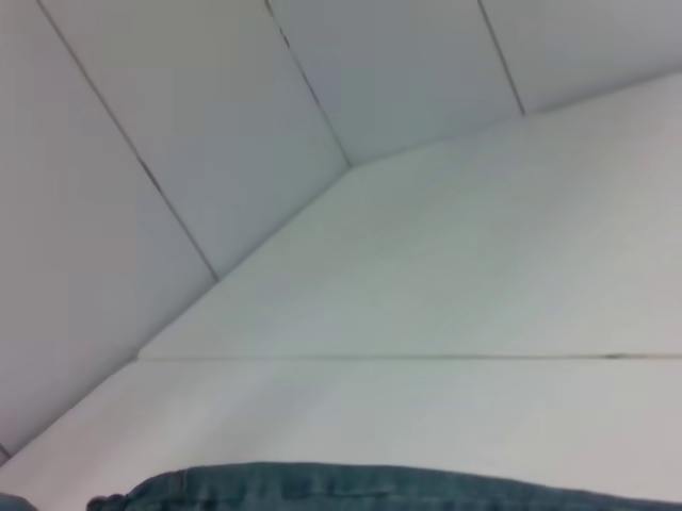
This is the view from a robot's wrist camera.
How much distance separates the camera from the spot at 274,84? 1114 mm
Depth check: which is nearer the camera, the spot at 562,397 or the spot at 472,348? the spot at 562,397
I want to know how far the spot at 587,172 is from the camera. 714 mm
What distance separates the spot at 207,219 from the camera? 1017 mm
